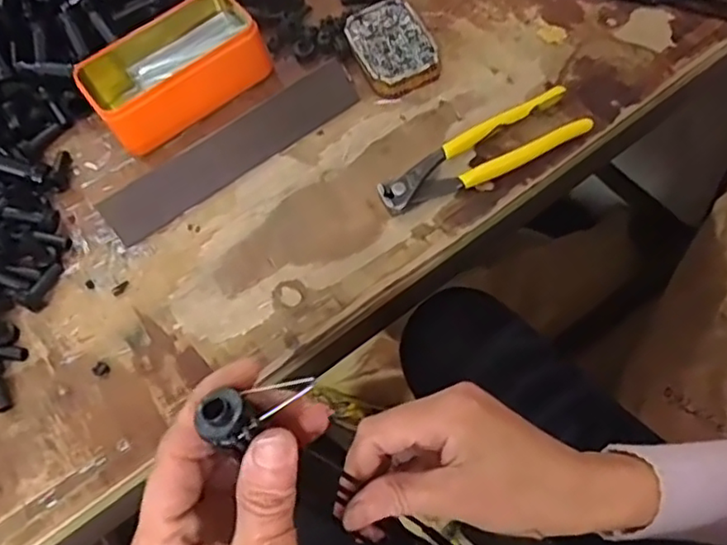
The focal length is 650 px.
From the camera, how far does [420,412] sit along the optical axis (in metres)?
0.32

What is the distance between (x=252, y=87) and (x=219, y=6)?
0.07m

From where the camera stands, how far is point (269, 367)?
44.3 cm

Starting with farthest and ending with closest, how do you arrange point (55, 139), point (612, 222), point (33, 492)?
point (612, 222)
point (55, 139)
point (33, 492)

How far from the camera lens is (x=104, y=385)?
18.11 inches

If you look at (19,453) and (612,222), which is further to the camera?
(612,222)

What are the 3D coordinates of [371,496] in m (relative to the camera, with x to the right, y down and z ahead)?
(0.004, 0.108, 0.309)

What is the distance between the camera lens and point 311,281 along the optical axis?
18.52 inches

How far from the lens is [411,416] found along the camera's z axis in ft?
1.04

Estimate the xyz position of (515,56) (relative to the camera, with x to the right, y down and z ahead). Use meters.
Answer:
(0.124, -0.176, 0.527)

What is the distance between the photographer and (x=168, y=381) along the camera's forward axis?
45.2cm

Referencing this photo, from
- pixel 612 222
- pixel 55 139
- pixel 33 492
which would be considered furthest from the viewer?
pixel 612 222

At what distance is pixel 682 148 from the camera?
35.04 inches

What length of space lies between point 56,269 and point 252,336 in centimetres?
16.8

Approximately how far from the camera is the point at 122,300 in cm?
49.0

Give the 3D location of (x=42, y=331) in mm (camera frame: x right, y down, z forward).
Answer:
(-231, 43, 487)

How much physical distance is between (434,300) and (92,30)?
0.38 metres

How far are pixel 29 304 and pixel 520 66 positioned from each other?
0.42 meters

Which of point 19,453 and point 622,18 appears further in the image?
point 622,18

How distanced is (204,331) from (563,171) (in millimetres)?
285

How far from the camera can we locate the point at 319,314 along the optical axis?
457mm

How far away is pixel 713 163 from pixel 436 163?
586 mm
